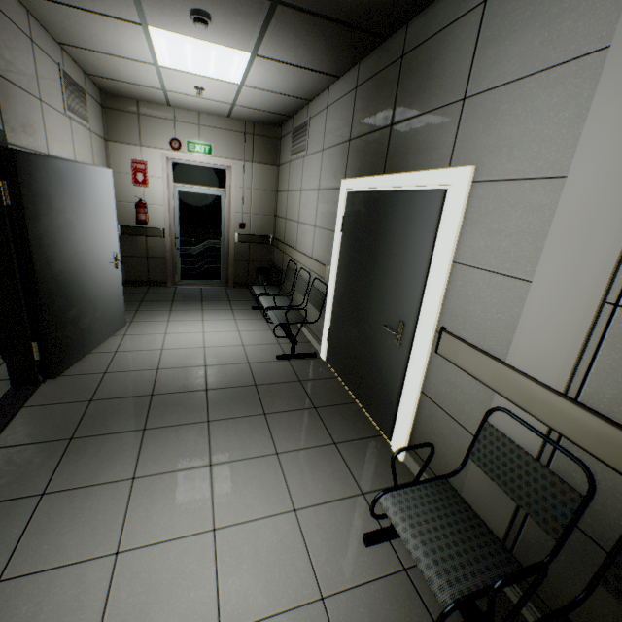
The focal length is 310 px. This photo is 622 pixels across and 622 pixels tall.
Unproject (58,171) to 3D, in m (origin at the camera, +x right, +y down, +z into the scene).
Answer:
(-2.34, -1.29, 2.88)

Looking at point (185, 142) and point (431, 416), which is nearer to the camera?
point (431, 416)

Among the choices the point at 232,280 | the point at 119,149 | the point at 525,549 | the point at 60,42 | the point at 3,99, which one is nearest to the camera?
the point at 525,549

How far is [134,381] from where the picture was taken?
3189 millimetres

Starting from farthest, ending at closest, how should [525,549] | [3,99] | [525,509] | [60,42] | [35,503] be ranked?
[60,42]
[3,99]
[35,503]
[525,549]
[525,509]

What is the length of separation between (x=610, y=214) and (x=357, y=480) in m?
2.12

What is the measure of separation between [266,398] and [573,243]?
2663 millimetres

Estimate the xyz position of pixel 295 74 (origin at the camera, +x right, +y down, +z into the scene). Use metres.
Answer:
(-0.17, -2.72, 3.57)

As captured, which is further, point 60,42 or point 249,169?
point 249,169

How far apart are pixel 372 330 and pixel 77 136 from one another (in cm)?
447

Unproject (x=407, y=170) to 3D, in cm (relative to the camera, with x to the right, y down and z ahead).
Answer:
(76, -111, 246)

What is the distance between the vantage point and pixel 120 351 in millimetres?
3746

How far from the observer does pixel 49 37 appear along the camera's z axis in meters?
3.26

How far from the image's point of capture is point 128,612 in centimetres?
145

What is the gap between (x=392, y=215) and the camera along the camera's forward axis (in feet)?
8.52

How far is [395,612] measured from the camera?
1.55 meters

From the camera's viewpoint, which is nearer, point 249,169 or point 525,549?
point 525,549

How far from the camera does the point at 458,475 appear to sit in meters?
2.02

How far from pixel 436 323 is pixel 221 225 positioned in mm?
5573

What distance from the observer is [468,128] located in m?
1.90

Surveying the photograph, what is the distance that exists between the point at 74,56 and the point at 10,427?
4208 mm

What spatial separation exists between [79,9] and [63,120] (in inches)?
50.8

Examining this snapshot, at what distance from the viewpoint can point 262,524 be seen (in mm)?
1910
